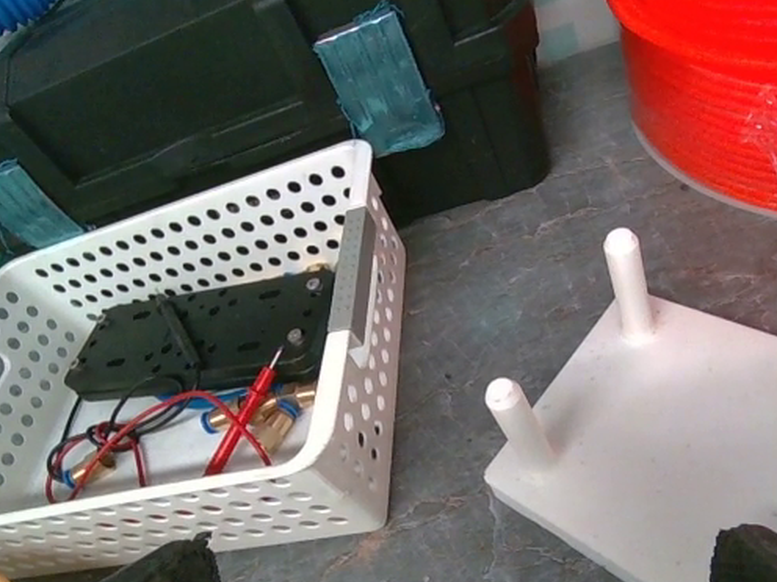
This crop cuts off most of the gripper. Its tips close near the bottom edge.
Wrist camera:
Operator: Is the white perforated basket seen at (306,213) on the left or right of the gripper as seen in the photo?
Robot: left
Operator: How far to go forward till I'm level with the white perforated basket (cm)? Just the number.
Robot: 30.3
